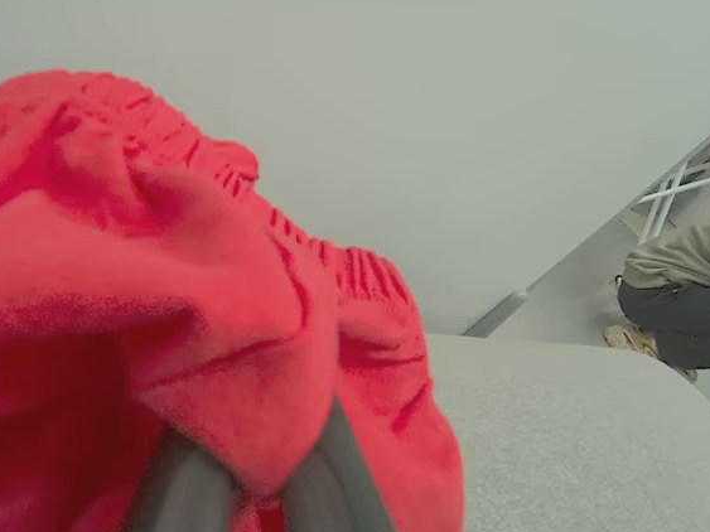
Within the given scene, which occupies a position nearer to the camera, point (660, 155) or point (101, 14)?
point (101, 14)

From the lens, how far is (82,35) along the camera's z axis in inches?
16.53

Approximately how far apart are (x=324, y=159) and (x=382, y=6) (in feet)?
0.489

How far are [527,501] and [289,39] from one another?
0.377 m

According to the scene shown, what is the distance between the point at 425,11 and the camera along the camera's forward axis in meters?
0.549

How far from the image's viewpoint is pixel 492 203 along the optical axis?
813 millimetres

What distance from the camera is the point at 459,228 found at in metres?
0.823

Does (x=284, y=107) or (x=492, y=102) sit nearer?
(x=284, y=107)

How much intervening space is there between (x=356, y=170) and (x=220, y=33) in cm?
22.4

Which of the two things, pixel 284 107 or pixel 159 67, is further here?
pixel 284 107

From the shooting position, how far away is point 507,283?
991 mm

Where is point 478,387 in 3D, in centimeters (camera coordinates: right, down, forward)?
(8.7, 8.7, 46.3)

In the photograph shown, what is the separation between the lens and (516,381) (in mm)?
514

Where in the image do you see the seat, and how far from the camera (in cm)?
(626,516), 44.5 cm

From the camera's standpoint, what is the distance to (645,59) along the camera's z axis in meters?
0.741

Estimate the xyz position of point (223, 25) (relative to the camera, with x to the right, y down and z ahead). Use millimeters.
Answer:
(-99, -182, 469)

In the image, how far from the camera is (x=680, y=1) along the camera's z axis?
0.696 meters

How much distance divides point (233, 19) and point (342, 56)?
0.352 ft
